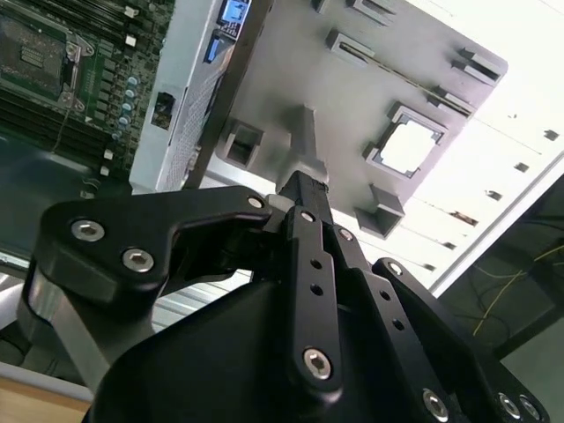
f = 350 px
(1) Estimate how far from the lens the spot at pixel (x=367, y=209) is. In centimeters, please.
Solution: ~40.3cm
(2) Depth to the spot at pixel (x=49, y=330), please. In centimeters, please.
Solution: ~7.7cm
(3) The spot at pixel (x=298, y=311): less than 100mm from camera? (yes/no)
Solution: yes
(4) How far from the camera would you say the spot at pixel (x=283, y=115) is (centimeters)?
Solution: ~34.9cm
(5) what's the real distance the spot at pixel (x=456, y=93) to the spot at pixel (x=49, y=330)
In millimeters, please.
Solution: ~362mm
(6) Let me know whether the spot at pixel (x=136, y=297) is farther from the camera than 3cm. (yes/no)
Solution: yes
